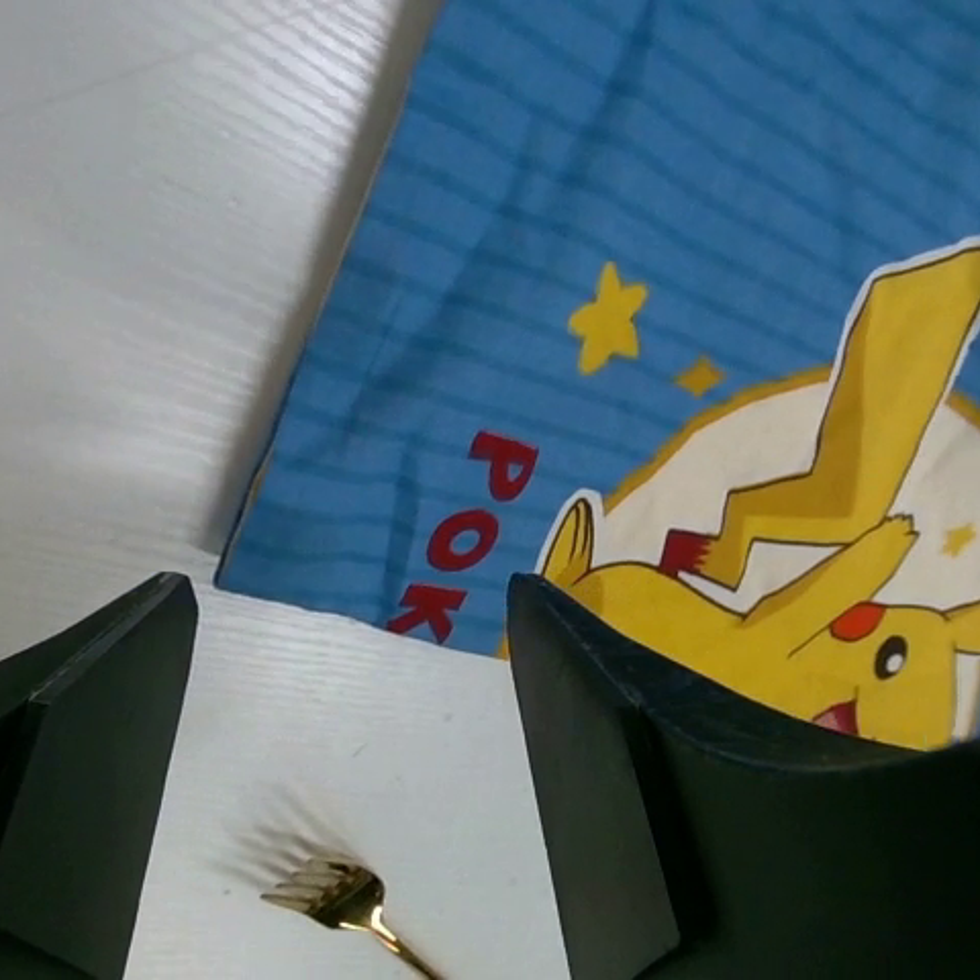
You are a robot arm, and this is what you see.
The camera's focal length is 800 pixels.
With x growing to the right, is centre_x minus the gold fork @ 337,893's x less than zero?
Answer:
no
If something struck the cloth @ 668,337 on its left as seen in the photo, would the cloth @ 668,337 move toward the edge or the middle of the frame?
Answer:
the edge
